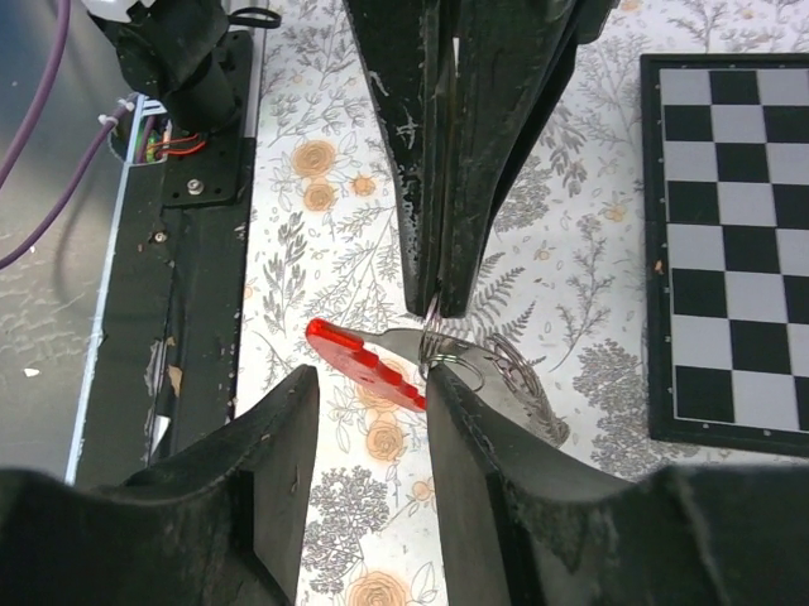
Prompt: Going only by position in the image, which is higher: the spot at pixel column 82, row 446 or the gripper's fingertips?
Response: the gripper's fingertips

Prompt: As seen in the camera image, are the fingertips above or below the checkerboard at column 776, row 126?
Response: below

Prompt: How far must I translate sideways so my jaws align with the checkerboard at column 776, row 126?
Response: right: 30.5 cm

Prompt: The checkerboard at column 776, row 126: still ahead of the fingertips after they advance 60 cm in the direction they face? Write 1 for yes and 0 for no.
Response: 0

